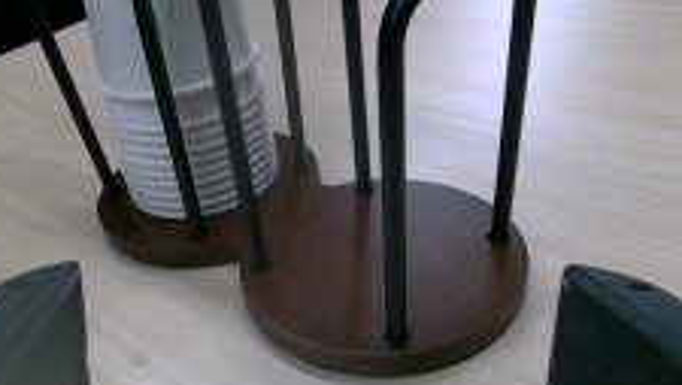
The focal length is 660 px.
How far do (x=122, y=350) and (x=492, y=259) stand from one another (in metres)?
0.14

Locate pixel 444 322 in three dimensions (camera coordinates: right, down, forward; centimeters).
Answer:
(3.3, 4.3, 22.0)

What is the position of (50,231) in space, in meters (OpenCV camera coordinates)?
(-0.144, 0.019, 0.310)

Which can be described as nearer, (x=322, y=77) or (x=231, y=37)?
(x=231, y=37)

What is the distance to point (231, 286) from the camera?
0.26 meters

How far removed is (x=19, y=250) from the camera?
0.980 feet

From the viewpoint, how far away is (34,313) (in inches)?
3.13

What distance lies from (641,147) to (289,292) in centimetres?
18.7

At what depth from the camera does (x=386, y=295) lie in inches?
8.06

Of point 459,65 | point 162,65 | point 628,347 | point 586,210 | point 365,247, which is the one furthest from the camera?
point 459,65

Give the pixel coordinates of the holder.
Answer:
(377, 274)

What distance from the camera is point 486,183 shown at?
31.2 centimetres

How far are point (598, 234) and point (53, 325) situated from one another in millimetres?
234

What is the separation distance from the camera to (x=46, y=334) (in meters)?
0.08

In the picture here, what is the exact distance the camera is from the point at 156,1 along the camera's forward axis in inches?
9.56

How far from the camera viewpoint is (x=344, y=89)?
415mm

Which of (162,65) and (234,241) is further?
(234,241)

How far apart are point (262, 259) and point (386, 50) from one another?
0.372 feet

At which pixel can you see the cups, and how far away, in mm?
(183, 89), 256 mm
